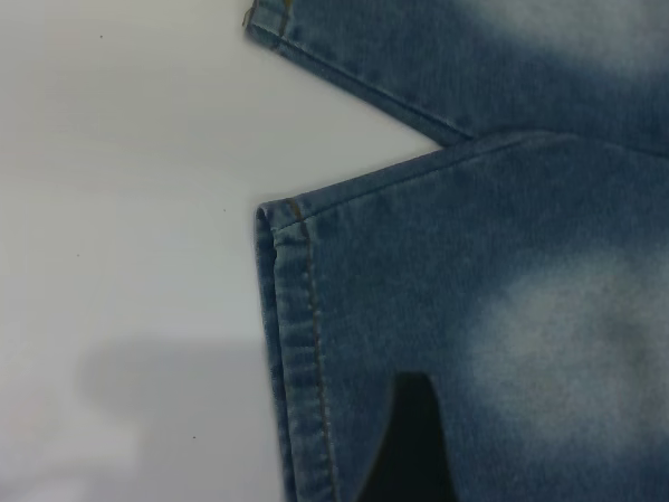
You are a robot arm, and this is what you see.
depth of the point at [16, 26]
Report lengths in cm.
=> 25.2 centimeters
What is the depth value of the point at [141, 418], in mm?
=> 259 millimeters
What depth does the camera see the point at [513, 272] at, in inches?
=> 10.8 inches
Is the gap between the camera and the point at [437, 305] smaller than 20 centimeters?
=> No
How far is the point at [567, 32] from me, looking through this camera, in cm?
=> 27.7 centimeters
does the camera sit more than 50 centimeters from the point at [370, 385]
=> No
